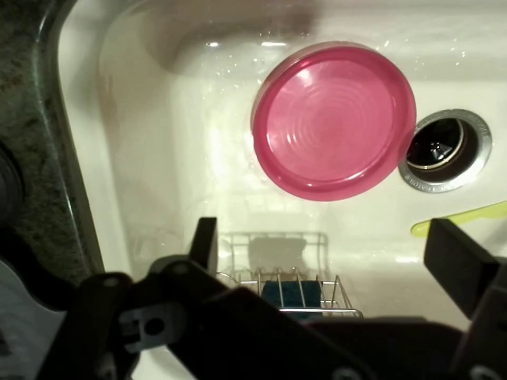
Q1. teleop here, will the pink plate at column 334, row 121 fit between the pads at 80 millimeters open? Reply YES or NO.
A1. NO

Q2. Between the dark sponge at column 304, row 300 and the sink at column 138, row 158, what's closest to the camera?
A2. Looks like the sink.

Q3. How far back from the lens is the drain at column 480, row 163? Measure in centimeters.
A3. Estimated at 48.6 centimeters.

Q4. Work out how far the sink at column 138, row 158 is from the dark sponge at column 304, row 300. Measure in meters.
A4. It's about 0.234 meters.

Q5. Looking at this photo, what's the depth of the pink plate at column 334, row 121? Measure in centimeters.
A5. It's 45.5 centimeters away.

